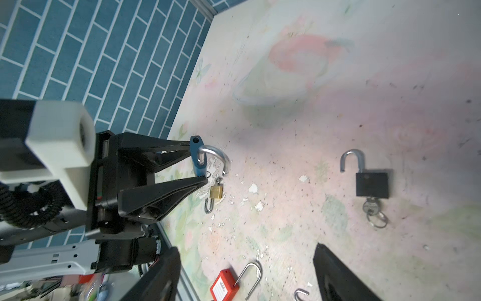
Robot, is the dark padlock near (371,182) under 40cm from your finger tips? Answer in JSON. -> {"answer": true}
